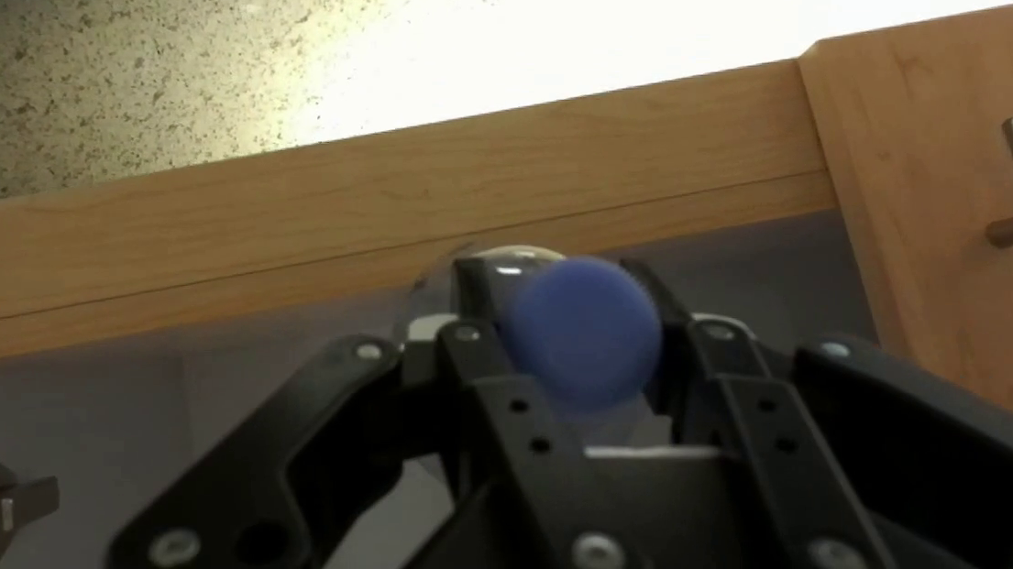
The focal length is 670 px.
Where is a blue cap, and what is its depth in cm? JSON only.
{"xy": [583, 332], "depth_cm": 13.5}
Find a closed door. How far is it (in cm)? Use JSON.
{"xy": [917, 184], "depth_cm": 25.5}
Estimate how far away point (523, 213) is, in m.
0.278
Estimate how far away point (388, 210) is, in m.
0.280
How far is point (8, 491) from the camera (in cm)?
30.2
